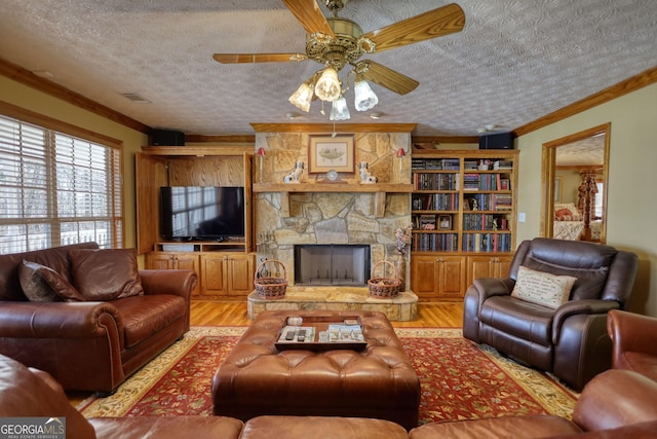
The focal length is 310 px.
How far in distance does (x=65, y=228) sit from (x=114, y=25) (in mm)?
2262

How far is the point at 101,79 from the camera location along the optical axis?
2.69 m

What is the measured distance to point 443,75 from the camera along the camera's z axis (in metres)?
2.54

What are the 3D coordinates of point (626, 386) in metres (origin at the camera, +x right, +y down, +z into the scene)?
(1.06, 0.59, 1.09)

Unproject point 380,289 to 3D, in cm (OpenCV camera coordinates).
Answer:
(62, 84, 367)

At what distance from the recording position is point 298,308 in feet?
11.9

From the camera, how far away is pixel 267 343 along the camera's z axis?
80.3 inches

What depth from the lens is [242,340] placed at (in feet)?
6.82

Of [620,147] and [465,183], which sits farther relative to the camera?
[465,183]

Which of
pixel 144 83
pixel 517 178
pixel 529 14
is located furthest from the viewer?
pixel 517 178

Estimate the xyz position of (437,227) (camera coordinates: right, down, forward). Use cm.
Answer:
(162, 12, 454)

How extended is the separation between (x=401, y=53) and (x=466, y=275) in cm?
325

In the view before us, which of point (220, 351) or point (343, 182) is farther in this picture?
point (343, 182)

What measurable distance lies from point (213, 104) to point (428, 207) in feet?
10.3

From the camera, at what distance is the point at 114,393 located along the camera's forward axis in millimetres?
2111

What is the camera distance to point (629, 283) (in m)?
2.35

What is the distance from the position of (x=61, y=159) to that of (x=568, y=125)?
5367mm

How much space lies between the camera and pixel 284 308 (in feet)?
12.0

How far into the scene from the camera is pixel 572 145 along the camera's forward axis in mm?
5020

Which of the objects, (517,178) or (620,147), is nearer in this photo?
(620,147)

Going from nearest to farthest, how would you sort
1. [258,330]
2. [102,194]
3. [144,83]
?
[258,330], [144,83], [102,194]

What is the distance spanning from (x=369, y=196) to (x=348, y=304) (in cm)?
149

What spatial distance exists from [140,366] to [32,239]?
1596 mm
